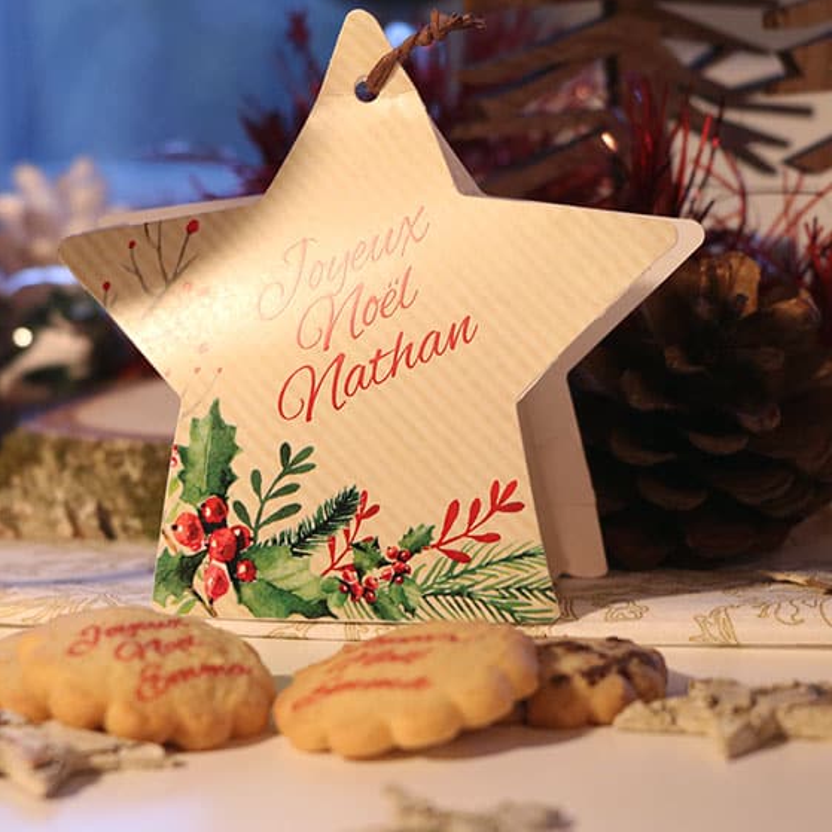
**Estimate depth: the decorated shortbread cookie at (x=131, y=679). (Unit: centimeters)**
36.7

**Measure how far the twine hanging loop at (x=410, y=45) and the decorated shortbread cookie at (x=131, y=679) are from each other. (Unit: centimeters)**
12.9

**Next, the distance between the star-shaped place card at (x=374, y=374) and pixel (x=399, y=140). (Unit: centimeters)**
4.3

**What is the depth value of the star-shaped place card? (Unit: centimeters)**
43.0

